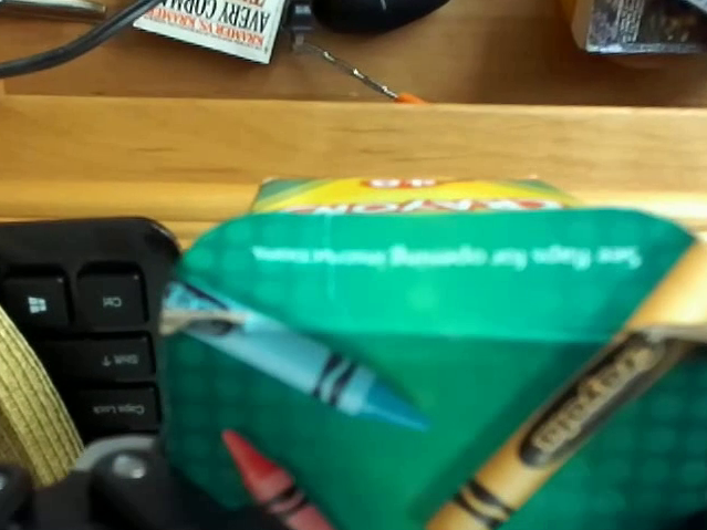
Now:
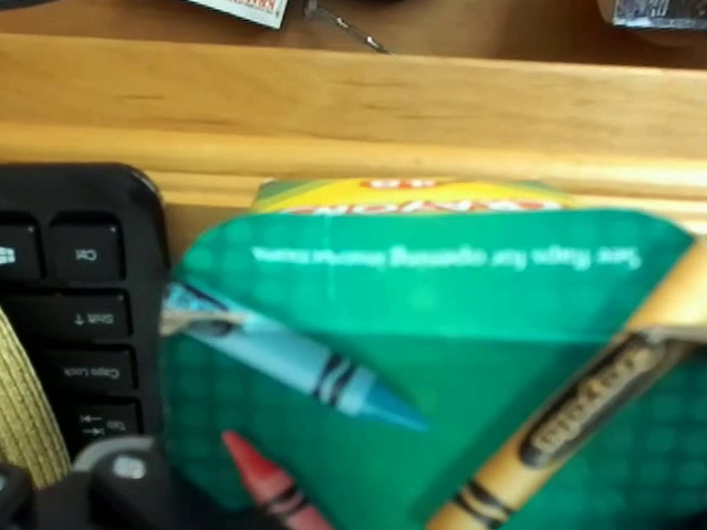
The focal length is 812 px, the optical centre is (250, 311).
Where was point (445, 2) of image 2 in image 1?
[425, 33]
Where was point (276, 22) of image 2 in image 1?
[265, 57]
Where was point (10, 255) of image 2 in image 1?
[42, 304]
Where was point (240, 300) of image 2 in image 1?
moved
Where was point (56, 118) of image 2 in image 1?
[74, 172]
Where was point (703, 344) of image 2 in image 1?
on the gripper
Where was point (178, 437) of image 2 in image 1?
on the gripper
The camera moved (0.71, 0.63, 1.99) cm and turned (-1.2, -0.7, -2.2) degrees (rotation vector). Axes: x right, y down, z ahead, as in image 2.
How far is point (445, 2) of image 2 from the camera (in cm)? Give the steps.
Same point in image 1: (425, 33)
Lens distortion: small
Corrected for the turn = (425, 33) rotated by (1.2, 0.7, 2.2) degrees = (448, 20)
Disparity in y = 20 - 2 = 18 px
Pixels from centre = 20 - 311 = -291 px
Depth = (focal length * move down - pixels from centre * move ahead) / disparity = (812 * 0.63 - (-291) * 1.99) / 18 = (511.56 - (-579.09)) / 18 = 1090.65 / 18 = 60.6 cm
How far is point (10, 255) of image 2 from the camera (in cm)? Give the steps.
Same point in image 1: (42, 304)
Lens distortion: small
Corrected for the turn = (42, 304) rotated by (1.2, 0.7, 2.2) degrees = (53, 279)
Disparity in x = 53 - 10 = 43 px
Pixels from centre = 53 - 250 = -197 px
Depth = (focal length * move right - pixels from centre * move ahead) / disparity = (812 * 0.71 - (-197) * 1.99) / 43 = (576.52 - (-392.03)) / 43 = 968.55 / 43 = 22.5 cm
